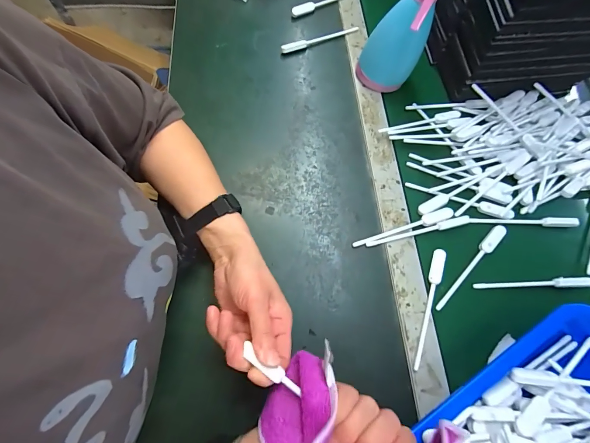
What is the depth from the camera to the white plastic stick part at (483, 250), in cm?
38.8
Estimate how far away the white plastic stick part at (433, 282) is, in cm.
36.7
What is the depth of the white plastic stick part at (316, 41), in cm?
51.8
